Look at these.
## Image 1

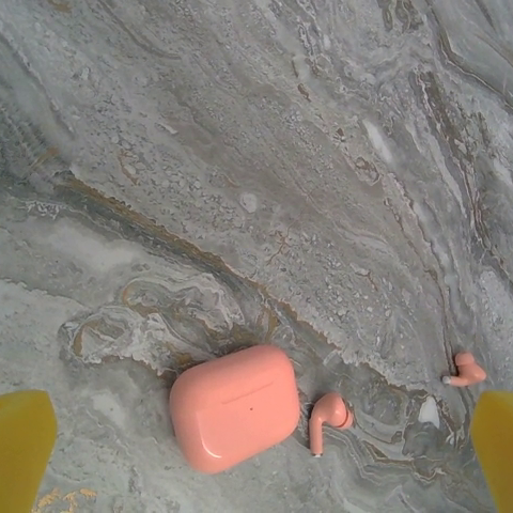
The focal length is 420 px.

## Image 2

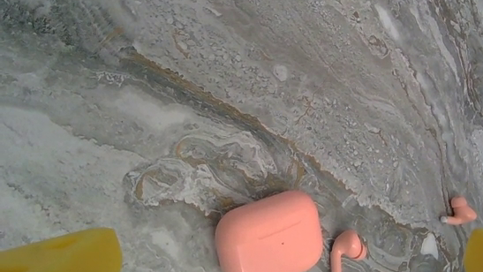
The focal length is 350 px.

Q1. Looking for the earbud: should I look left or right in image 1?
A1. right

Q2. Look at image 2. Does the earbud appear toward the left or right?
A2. right

